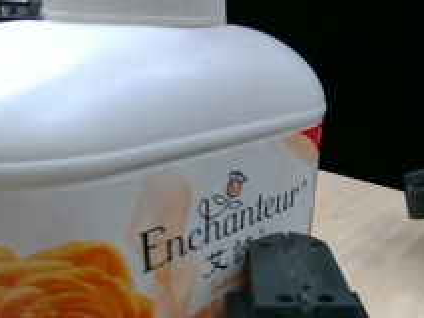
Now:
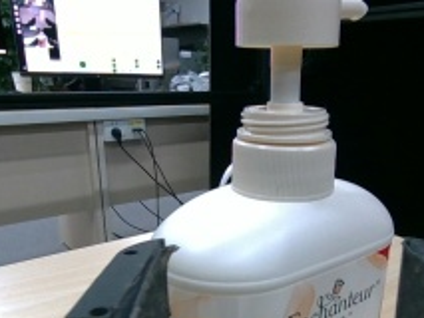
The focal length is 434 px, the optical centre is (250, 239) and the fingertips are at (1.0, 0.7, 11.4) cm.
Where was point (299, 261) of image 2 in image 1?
[152, 128]
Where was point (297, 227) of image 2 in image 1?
[154, 67]
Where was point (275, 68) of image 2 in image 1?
out of view
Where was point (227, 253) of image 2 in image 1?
out of view
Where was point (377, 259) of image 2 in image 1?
[300, 145]
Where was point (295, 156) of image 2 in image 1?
out of view
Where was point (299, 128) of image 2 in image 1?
out of view
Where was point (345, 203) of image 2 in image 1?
[242, 43]
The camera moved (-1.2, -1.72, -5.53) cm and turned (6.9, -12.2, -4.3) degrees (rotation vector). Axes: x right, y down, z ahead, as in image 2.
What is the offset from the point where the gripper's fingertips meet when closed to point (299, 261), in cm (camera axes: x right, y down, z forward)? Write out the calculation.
Match in image 1: (152, 128)
Lens distortion: small
With the camera's turn undone = (152, 128) rotated by (-6.9, 12.2, 4.3) degrees = (253, 181)
Disparity in y = 181 - 261 = -80 px
Pixels from centre = 181 - 239 = -58 px
Depth = (focal length · move down - pixels from centre · move ahead) / disparity = (434 · (-1.72) - (-58) · (-5.53)) / (-80) = (-746.48 - 320.74) / (-80) = -1067.22 / (-80) = 13.3 cm
Right of the camera = (x - centre x) · depth / focal length = (299 - 250) · 13.3 / 434 = 1.5 cm
Down from the camera = (y - centre y) · depth / focal length = (261 - 239) · 13.3 / 434 = 0.7 cm
Offset = (right, down, depth) - fingertips = (1.5, 0.7, 13.3) - (1.0, 0.7, 11.4) = (0.5, 0.0, 1.9) cm
Would the fingertips close on that exact spot? no
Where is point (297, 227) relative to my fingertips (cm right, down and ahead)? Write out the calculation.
Match in image 1: (154, 67)
Lens distortion: small
With the camera's turn undone = (154, 67) rotated by (-6.9, 12.2, 4.3) degrees = (260, 125)
Disparity in y = 125 - 227 = -102 px
Pixels from centre = 125 - 239 = -114 px
Depth = (focal length · move down - pixels from centre · move ahead) / disparity = (434 · (-1.72) - (-114) · (-5.53)) / (-102) = (-746.48 - 630.42) / (-102) = -1376.9 / (-102) = 13.5 cm
Right of the camera = (x - centre x) · depth / focal length = (297 - 250) · 13.5 / 434 = 1.5 cm
Down from the camera = (y - centre y) · depth / focal length = (227 - 239) · 13.5 / 434 = -0.4 cm
Offset = (right, down, depth) - fingertips = (1.5, -0.4, 13.5) - (1.0, 0.7, 11.4) = (0.5, -1.1, 2.1) cm
Would the fingertips close on that exact spot? no
